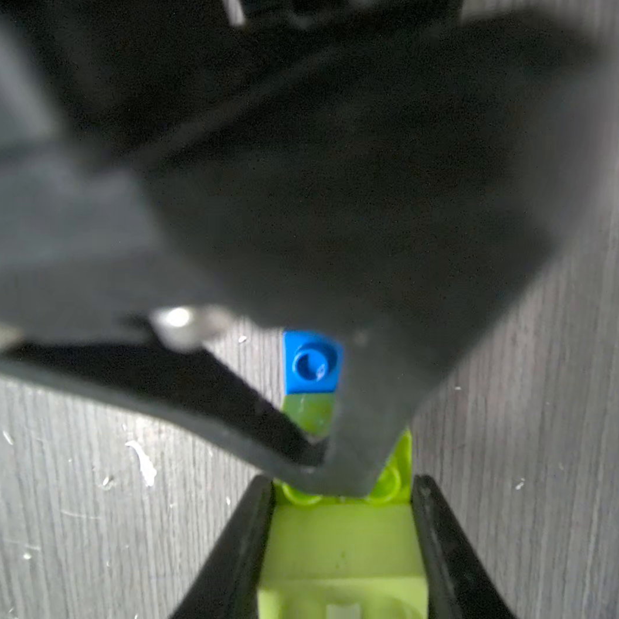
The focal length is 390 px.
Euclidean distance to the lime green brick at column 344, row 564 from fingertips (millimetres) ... 20
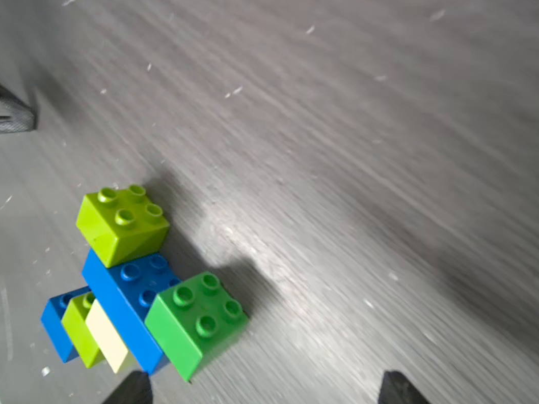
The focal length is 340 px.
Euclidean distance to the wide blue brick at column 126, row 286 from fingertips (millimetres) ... 105
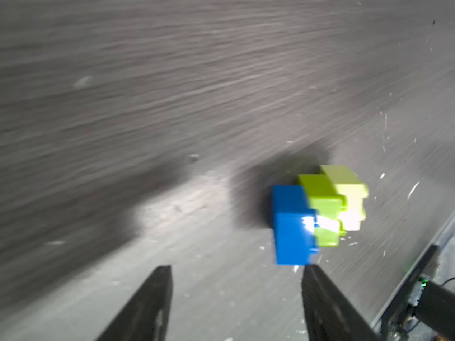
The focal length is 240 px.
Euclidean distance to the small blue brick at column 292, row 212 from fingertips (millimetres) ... 48
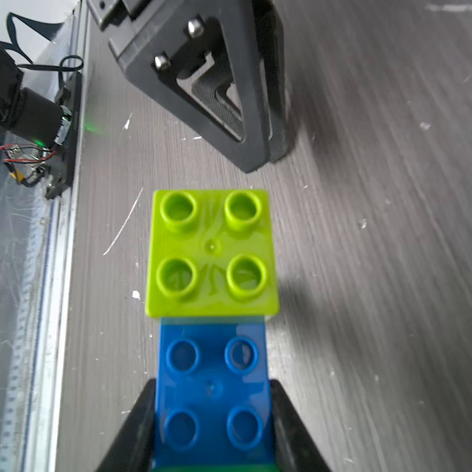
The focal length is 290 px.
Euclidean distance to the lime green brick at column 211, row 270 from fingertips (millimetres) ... 45
